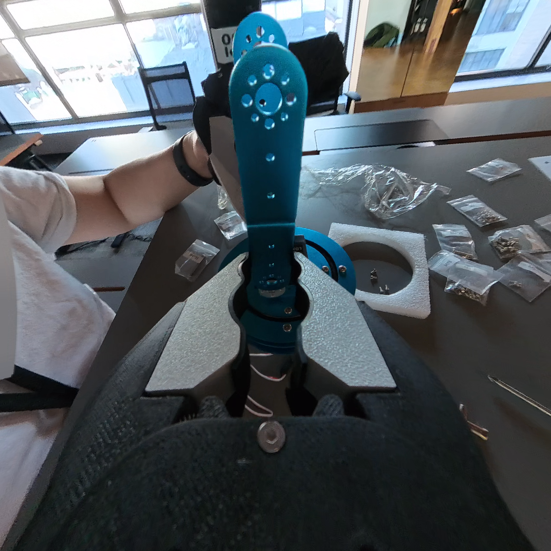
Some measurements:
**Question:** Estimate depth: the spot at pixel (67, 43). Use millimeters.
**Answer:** roughly 2627 mm

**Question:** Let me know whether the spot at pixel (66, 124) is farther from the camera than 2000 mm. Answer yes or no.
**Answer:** yes

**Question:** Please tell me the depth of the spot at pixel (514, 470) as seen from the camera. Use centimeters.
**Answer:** roughly 16.9 cm

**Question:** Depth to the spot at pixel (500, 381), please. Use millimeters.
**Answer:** roughly 198 mm

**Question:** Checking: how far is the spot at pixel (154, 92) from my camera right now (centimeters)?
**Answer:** roughly 206.9 cm

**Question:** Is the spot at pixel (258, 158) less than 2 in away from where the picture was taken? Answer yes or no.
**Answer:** no

